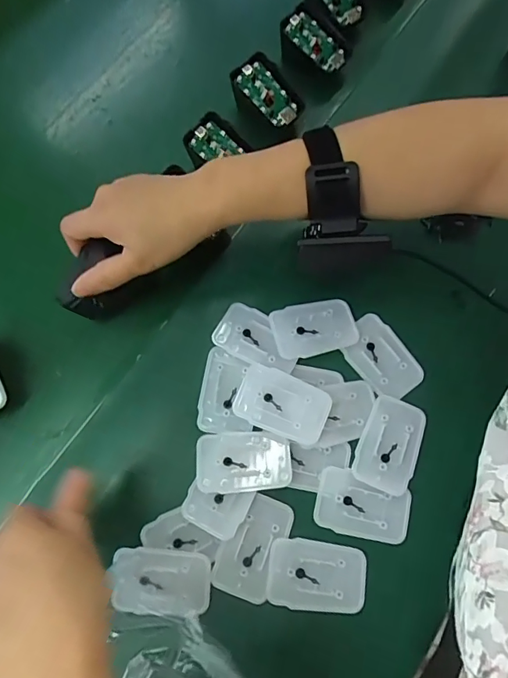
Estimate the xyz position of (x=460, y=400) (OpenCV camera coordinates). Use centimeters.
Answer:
(18.0, 5.3, 40.0)

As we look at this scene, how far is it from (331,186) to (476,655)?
26.1cm

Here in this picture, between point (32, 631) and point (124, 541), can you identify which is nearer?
point (32, 631)

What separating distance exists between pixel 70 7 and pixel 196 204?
0.355 meters

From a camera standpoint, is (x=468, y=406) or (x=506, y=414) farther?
(x=468, y=406)

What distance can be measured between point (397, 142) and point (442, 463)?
261 millimetres

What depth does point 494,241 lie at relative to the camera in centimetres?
38.3

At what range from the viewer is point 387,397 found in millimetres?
366

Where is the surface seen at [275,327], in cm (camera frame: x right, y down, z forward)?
(1.7, -0.9, 37.6)

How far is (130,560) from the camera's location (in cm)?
32.4

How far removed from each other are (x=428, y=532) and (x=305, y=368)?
164mm

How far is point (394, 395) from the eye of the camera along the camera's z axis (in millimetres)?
366

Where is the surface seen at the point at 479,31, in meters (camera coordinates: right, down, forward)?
(0.236, -0.322, 0.481)

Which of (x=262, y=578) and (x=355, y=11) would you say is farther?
(x=355, y=11)

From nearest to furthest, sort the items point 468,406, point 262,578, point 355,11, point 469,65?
point 262,578 → point 468,406 → point 355,11 → point 469,65

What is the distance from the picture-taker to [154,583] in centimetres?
32.6

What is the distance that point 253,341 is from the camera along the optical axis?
0.374 metres

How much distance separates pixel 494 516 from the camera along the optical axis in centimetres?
22.0

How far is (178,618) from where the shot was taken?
320 millimetres

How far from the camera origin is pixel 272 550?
333 mm

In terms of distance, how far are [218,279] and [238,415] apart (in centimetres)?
12.3

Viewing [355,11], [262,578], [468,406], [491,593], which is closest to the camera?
[491,593]

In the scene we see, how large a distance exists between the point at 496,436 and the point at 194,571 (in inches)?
8.72
